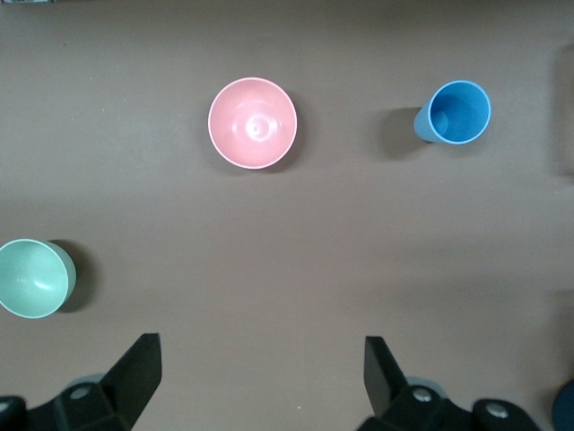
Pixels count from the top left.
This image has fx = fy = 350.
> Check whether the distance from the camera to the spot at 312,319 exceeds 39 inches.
No.
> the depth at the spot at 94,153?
23.6 inches.
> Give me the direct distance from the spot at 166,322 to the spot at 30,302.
9.4 inches.
